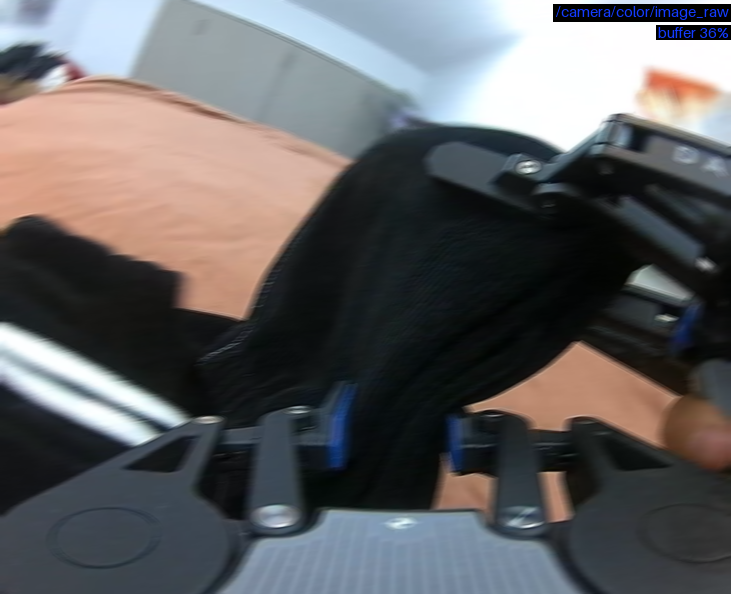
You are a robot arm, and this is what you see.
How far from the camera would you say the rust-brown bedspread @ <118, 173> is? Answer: approx. 50 cm
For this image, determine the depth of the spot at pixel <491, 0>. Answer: approx. 224 cm
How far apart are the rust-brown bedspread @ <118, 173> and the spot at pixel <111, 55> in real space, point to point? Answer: approx. 340 cm
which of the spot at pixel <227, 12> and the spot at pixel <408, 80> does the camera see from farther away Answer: the spot at pixel <408, 80>
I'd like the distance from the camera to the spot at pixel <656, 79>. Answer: approx. 153 cm
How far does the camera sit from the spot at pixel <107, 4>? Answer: approx. 238 cm
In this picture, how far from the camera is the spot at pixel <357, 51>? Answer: approx. 333 cm
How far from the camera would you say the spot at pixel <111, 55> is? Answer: approx. 265 cm
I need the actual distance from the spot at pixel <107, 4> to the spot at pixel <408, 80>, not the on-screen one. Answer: approx. 294 cm
